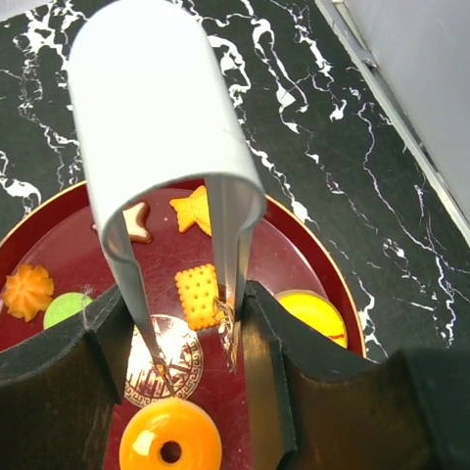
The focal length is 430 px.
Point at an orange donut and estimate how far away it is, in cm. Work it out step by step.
Location: (171, 441)
Edge pixels: (123, 433), (217, 433)
Apparent size = 217 - 123 = 94 px
True size ≈ 6.3 cm
Distance from the camera = focal length × true size / apparent size = 430 × 6.3 / 94 = 28.8 cm
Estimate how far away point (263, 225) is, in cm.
34.5
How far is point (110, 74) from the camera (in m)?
0.091
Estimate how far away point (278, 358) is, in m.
0.080
